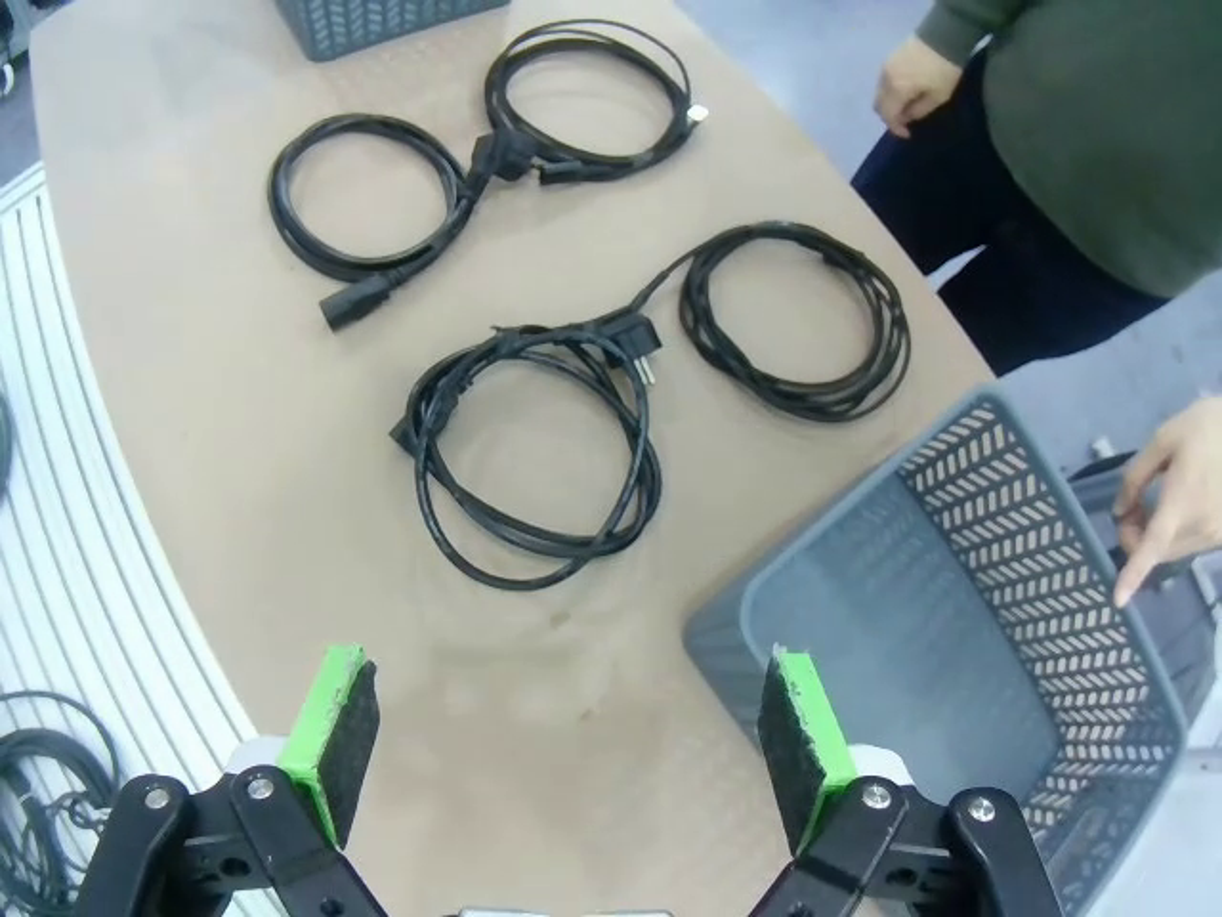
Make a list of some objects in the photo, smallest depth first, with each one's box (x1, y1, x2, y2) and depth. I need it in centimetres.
coiled black power cable: [391, 222, 911, 590], 43.9 cm
coiled black power cable: [267, 19, 703, 329], 44.8 cm
gray plastic basket: [685, 390, 1186, 915], 45.0 cm

